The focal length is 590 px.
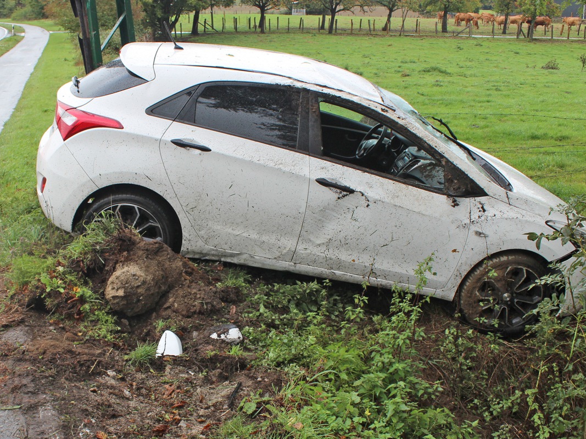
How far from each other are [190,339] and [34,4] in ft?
228

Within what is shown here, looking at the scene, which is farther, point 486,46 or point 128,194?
point 486,46

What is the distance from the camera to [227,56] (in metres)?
5.43

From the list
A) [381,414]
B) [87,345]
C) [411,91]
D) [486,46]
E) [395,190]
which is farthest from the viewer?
[486,46]

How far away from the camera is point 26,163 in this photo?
8.27 metres

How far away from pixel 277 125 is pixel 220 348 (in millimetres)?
1907

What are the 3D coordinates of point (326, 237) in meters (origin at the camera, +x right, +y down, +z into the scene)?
(0.28, 0.15, 4.92)

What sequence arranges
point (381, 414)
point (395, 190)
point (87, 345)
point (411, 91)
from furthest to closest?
point (411, 91)
point (395, 190)
point (87, 345)
point (381, 414)

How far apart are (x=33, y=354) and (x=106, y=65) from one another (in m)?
2.93

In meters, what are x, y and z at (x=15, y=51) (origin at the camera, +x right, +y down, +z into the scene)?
(-16.80, -10.20, 35.79)

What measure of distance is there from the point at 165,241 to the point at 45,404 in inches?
75.9

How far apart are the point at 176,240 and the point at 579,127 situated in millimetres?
11754

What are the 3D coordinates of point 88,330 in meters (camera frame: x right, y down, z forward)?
(-1.46, 0.79, 4.20)

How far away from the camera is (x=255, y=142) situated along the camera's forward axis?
4.86 metres

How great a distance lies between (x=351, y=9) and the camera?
187 feet

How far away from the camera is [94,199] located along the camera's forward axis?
5.02 m

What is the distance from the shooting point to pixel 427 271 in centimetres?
494

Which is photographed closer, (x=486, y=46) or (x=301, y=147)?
(x=301, y=147)

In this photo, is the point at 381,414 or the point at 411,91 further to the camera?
the point at 411,91

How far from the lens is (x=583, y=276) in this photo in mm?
4893

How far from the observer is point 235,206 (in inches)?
193

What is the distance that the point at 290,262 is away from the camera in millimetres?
5043

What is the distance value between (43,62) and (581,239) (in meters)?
27.5
